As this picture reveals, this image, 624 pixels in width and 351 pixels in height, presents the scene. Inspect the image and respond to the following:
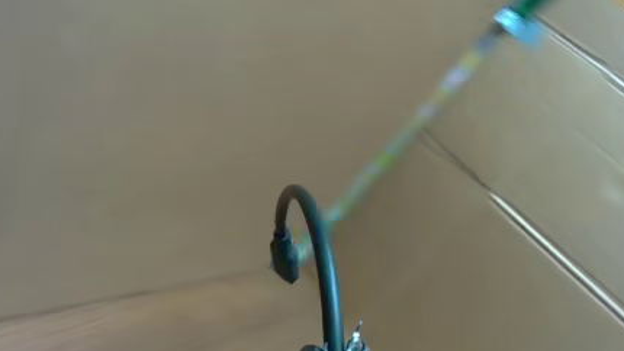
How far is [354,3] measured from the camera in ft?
2.034

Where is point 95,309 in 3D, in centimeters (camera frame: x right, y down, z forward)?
(-30.8, 19.2, 67.9)

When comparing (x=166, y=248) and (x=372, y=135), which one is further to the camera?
(x=372, y=135)

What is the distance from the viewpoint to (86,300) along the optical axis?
670mm

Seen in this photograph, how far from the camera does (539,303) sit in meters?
0.869

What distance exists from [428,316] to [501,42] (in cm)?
58.3

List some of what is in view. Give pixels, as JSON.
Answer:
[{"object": "thin black flexible cable", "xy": [321, 269]}]

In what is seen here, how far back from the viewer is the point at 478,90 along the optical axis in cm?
94.9

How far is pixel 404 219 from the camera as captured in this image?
40.39 inches

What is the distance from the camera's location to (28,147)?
0.452 m

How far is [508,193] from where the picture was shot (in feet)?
2.991

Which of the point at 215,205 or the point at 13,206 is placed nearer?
the point at 13,206

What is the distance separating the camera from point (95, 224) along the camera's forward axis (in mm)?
581

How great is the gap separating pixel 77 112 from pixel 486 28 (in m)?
0.786

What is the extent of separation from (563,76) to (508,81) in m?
0.100

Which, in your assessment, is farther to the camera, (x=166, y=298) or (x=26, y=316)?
(x=166, y=298)

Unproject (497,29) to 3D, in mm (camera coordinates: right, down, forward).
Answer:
(371, -291, 938)

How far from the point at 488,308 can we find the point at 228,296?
517 millimetres
